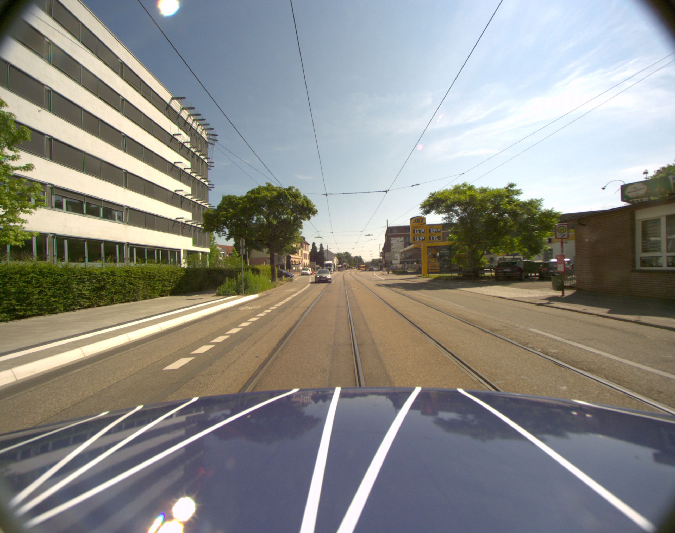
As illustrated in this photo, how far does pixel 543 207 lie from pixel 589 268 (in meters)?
12.6

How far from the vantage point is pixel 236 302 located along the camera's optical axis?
12.1 meters

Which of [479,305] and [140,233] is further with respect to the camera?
[140,233]

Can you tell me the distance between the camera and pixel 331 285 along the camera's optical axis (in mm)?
22254

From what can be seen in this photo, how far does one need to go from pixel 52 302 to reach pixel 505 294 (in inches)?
766

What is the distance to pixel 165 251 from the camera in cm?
2447

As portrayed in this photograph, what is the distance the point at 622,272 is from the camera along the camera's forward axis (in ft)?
30.3

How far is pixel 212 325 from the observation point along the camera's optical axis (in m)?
7.66

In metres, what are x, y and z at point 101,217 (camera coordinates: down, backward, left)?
(-3.98, -18.36, 18.39)

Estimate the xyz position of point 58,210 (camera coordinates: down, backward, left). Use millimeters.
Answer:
(-3817, -15391, 18209)

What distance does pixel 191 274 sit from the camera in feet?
52.3

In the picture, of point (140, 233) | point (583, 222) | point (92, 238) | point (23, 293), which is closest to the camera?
point (23, 293)

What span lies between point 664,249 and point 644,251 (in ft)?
2.47

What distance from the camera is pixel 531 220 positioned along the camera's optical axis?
20.5 m

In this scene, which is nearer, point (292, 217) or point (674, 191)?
point (674, 191)

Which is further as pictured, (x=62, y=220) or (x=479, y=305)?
(x=62, y=220)

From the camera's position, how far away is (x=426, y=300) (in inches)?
445

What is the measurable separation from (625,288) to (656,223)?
2483 mm

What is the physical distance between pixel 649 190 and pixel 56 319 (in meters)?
21.5

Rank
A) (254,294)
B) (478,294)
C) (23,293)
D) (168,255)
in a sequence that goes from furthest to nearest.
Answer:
(168,255)
(254,294)
(478,294)
(23,293)

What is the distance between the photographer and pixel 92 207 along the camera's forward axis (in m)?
18.8

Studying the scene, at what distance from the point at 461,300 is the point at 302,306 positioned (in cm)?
722

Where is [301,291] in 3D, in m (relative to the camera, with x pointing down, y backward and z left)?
(1.67, -17.80, 2.83)
